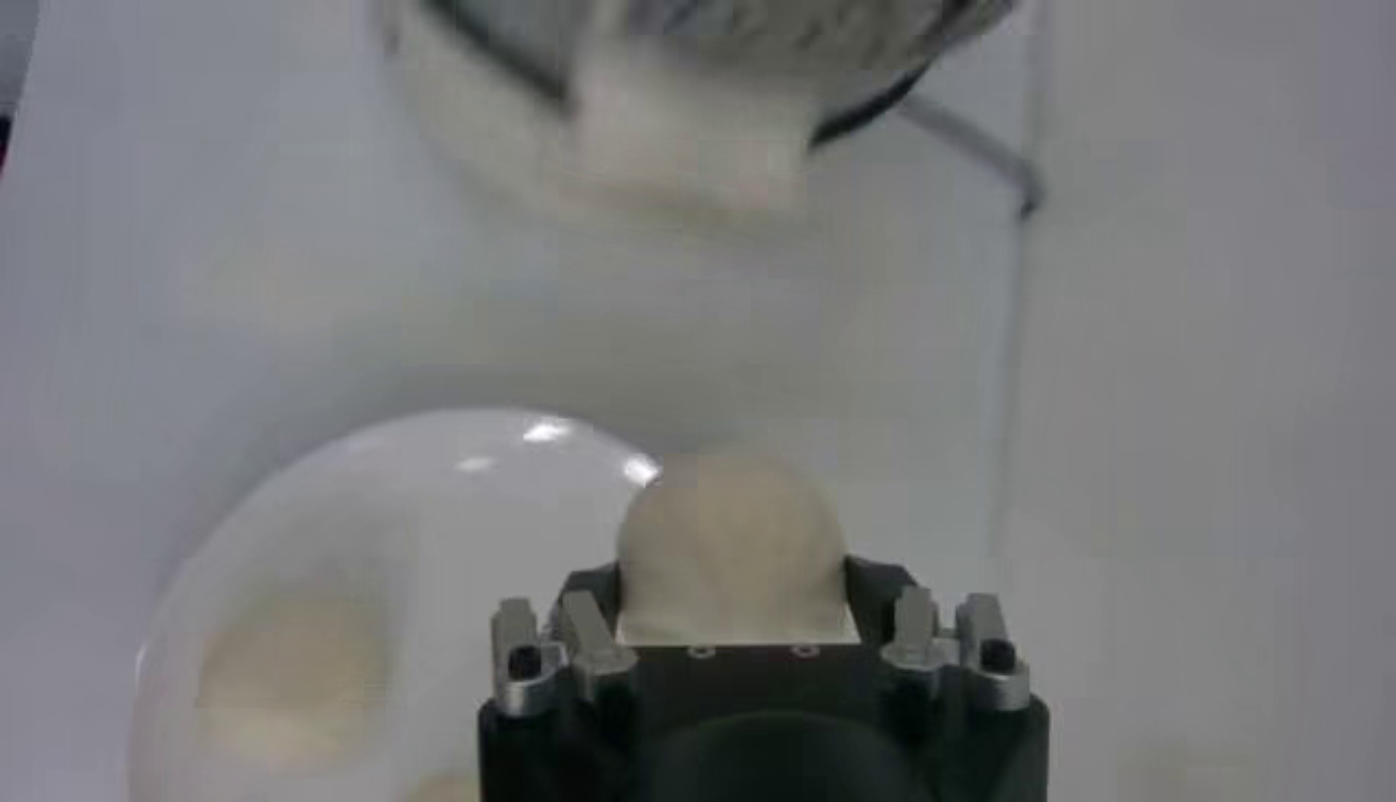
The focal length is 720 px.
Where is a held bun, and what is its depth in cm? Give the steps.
Pixel: (731, 543)
Edges: (618, 551), (845, 546)
Apparent size = sqrt((845 - 618)**2 + (551 - 546)**2) = 227 px
Physical size ~ 7.1 cm
Distance from the camera = focal length * physical size / apparent size = 720 * 7.1 / 227 = 22.5 cm
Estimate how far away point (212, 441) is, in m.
0.345
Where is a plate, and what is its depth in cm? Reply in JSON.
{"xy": [284, 524], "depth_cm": 34.4}
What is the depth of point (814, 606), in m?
0.213
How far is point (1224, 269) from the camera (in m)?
0.562
